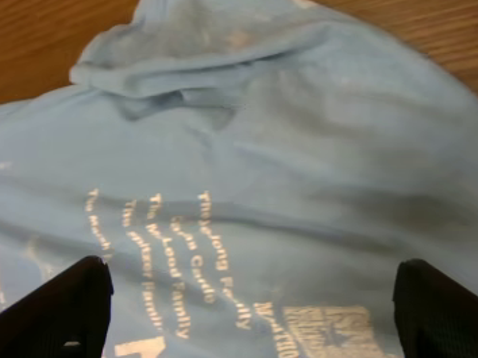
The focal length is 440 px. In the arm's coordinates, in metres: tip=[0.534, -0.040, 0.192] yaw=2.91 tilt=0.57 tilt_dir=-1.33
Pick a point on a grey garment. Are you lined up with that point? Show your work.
Grey garment: at (262, 157)
Going straight down, the gripper lands at: (336, 197)
Gap right in the image ≈ -0.049 m
Gap up in the image ≈ 0.025 m
Image right, in the arm's axes = (cos(yaw), sin(yaw)) = (cos(2.91), sin(2.91)) = (-0.973, 0.230)
Image up, in the arm's axes = (-sin(yaw), cos(yaw)) = (-0.230, -0.973)
Move = gap right × image right + gap up × image up = -0.049 × (-0.973, 0.230) + 0.025 × (-0.230, -0.973) = (0.042, -0.036) m
Target = tip + move = (0.534, -0.040) + (0.042, -0.036) = (0.576, -0.076) m
Distance to move = √(0.042² + (-0.036)²) = 0.055 m
Lined up (within 0.02 m)? 0.055 ≥ 0.02, so no
